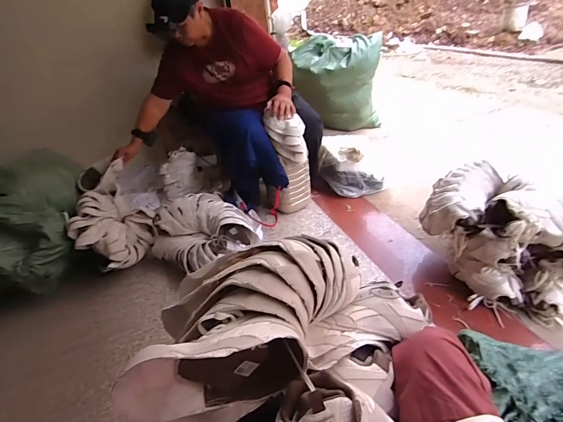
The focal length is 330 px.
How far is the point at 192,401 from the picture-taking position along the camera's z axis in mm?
426

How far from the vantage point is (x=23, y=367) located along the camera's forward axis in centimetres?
103.2

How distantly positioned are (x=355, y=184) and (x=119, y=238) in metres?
1.029

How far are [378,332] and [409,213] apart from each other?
1.004 meters

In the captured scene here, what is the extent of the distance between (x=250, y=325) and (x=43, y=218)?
43.24 inches

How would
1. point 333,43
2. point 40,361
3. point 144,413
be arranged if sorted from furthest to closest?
point 333,43 > point 40,361 > point 144,413

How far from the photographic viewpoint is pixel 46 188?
50.30 inches

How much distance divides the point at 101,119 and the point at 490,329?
270.2 centimetres

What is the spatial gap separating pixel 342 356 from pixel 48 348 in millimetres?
1059

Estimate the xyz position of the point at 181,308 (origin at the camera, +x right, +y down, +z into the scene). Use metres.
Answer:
(-0.159, 0.155, 0.528)

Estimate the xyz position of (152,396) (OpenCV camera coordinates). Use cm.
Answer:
(-14.0, 20.0, 35.9)

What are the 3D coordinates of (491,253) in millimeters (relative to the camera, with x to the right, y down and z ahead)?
(622, 125, 985)

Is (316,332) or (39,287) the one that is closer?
(316,332)

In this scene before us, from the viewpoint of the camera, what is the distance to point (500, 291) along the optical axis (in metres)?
0.982

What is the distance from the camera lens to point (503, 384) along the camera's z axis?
718 mm

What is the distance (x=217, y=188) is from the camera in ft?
5.892

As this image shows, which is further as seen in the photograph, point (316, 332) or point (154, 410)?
point (316, 332)

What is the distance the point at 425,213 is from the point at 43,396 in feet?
4.243

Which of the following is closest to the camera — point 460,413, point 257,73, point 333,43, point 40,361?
point 460,413

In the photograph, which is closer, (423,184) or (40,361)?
(40,361)

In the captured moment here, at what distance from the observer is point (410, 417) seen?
437mm

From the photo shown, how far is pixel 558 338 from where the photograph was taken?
97.7 centimetres

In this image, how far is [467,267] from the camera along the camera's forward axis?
1.032 metres
